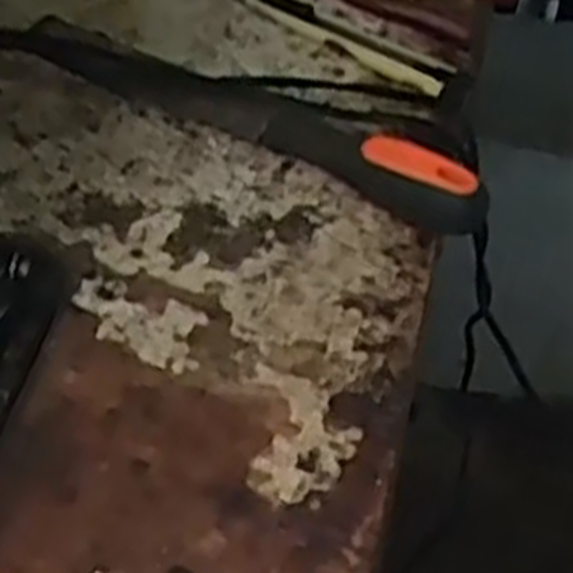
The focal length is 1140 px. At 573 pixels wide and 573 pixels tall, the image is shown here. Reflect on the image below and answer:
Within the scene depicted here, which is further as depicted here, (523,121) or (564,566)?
(564,566)

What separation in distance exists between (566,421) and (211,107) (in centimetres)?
93.0

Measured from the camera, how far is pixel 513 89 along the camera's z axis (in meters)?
1.071

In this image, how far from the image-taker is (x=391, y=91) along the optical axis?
0.568 m

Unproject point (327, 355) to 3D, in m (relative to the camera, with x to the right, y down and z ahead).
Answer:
(0.017, 0.028, 0.467)

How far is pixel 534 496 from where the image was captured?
1.279 meters

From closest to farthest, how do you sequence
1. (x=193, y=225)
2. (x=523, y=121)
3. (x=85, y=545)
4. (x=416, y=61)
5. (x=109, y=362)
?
(x=85, y=545)
(x=109, y=362)
(x=193, y=225)
(x=416, y=61)
(x=523, y=121)

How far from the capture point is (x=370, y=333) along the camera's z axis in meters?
0.474

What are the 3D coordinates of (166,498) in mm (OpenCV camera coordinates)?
(-44, 78, 419)

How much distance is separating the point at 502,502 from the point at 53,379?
0.880 m

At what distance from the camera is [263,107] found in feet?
1.766

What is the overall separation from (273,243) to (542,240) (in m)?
0.762

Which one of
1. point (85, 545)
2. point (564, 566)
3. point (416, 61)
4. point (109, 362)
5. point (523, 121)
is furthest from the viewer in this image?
point (564, 566)

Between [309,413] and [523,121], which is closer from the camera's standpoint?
[309,413]

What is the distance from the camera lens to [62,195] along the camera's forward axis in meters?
0.517

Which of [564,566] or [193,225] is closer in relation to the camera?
[193,225]

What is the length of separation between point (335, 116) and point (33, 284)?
165 millimetres

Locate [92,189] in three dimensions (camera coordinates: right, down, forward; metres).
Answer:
(-0.087, -0.044, 0.521)

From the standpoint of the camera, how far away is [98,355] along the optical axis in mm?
461

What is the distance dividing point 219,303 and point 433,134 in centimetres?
14.9

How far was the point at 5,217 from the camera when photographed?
1.654 ft

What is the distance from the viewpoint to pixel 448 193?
49.6 centimetres

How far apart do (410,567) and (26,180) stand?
71.7 cm
